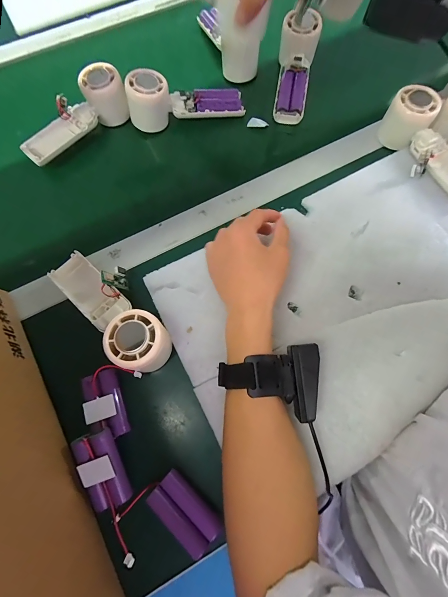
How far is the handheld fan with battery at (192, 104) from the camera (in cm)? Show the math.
Opposite edges: (128, 111), (238, 91)
Real size ≈ 15.7 cm
Size in pixels = √((238 − 128)² + (111 − 91)²) = 112 px
Focal length ≈ 280 px
Distance from the camera = focal length × real size ÷ size in pixels = 280 × 15.7 ÷ 112 = 39.2 cm
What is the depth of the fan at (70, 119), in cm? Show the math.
Opposite edges: (19, 147), (125, 92)
Real size ≈ 17.0 cm
Size in pixels = √((125 − 19)² + (147 − 92)²) = 119 px
Distance from the camera = focal length × real size ÷ size in pixels = 280 × 17.0 ÷ 119 = 40.0 cm
